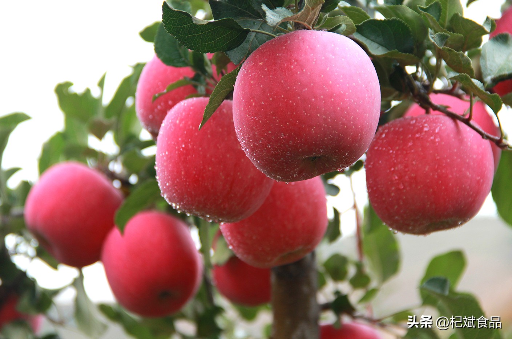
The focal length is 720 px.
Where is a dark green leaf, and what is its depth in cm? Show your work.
Location: (202, 32)
Endpoints: (161, 21), (242, 41)
Size in the image = sqrt((242 - 161)**2 + (41 - 21)**2) = 83 px
True size ~ 4.3 cm
Distance = focal length * true size / size in the image = 720 * 4.3 / 83 = 37.3 cm
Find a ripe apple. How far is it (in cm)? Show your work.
Location: (305, 104)
Endpoints: (256, 166), (355, 43)
Size in the image = sqrt((355 - 256)**2 + (166 - 43)**2) = 158 px
True size ~ 7.9 cm
Distance = focal length * true size / size in the image = 720 * 7.9 / 158 = 36.0 cm
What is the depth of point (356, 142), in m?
0.36
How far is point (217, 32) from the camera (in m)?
0.38
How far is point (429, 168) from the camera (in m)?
0.42
